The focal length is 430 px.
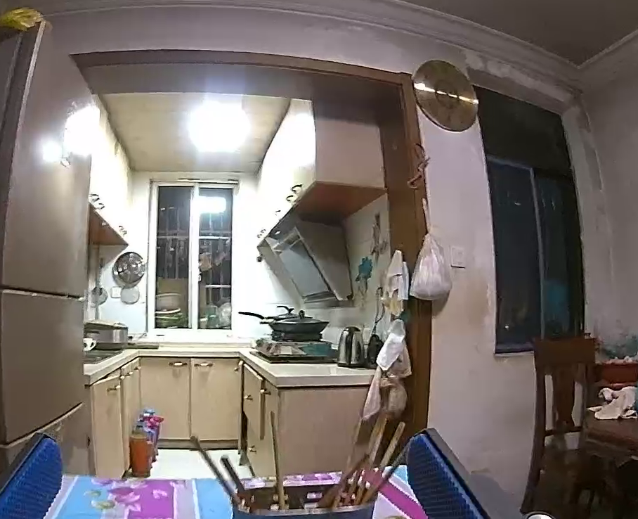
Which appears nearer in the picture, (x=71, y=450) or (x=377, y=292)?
(x=71, y=450)

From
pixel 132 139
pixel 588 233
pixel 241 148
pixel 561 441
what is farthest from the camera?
pixel 241 148

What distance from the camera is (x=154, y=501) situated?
1.972 feet

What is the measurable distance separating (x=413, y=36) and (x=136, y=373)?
271.6 centimetres

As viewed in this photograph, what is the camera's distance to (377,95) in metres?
1.95

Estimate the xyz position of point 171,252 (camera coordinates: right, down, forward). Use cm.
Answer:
(-129.2, -7.1, 367.5)

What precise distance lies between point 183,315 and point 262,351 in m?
1.31

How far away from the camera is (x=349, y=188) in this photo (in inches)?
81.42

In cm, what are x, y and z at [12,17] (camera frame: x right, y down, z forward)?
(-76.0, -68.9, 81.1)

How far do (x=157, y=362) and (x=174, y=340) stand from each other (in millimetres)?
428

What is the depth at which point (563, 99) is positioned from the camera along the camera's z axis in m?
2.23

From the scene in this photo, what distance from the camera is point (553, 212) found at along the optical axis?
217.7 cm

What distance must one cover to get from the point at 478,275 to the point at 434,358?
421mm

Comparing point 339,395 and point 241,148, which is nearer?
point 339,395

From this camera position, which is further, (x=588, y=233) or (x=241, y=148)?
(x=241, y=148)

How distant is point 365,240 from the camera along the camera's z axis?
2.38 meters

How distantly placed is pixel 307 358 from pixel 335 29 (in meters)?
1.74

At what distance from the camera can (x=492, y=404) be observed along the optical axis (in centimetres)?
177.3

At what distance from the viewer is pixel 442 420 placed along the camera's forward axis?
1673 mm

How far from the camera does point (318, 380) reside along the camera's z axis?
183.6cm

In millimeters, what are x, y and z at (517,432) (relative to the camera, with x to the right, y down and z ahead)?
(992, 780, 1811)

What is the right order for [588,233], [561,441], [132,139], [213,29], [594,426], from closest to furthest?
1. [594,426]
2. [213,29]
3. [561,441]
4. [588,233]
5. [132,139]

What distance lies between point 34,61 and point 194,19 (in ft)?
3.30
